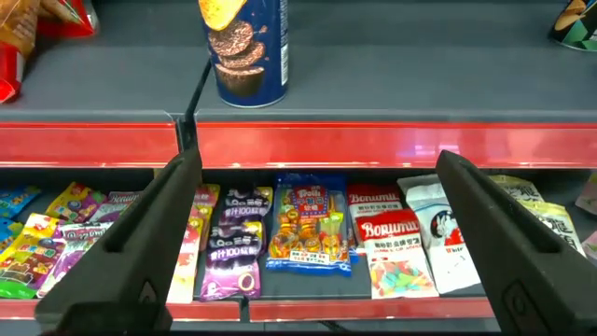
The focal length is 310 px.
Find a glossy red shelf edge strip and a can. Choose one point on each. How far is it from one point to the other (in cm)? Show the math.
Glossy red shelf edge strip: pixel (467, 307), depth: about 57.5 cm
Can: pixel (245, 23), depth: about 22.1 cm
Gap in the image plane: about 50.7 cm
Depth gap = 57.5 - 22.1 = 35.4 cm
Straight-line distance = sqrt(gap in the image plane^2 + depth gap^2) = sqrt(50.7^2 + 35.4^2) = 61.8 cm
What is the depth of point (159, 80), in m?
0.30
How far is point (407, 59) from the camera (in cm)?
33.5
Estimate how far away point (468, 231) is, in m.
0.10
